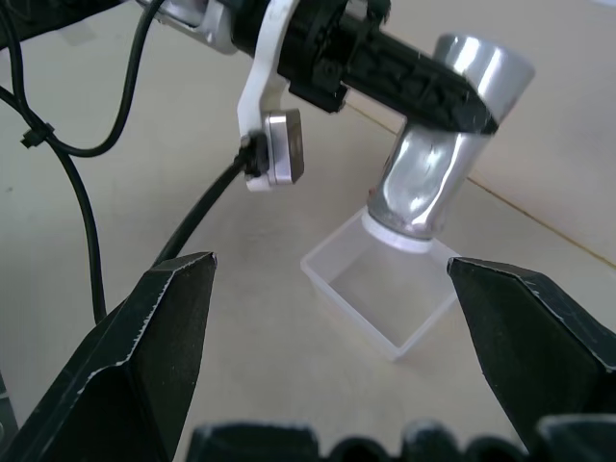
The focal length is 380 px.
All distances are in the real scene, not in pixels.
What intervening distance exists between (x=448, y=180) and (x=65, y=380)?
0.178 m

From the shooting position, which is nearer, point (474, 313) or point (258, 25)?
point (474, 313)

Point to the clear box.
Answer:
(377, 292)

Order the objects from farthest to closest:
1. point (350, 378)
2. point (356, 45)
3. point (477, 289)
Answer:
point (350, 378)
point (356, 45)
point (477, 289)

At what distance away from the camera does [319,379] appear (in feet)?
0.810

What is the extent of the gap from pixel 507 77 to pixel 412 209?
7.6 cm

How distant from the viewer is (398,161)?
0.199m

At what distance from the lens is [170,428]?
0.069 meters

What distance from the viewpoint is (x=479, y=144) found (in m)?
0.185

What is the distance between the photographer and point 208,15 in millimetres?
179

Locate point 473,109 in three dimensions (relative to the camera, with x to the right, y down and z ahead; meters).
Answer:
(0.078, -0.056, 0.175)

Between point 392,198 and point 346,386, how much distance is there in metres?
0.125

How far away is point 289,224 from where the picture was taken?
320 mm

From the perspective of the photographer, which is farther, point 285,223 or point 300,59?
point 285,223

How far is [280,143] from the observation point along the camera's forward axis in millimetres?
182

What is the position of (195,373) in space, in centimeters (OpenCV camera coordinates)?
(-2.4, 3.2, 8.5)

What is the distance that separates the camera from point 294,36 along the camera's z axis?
168 mm
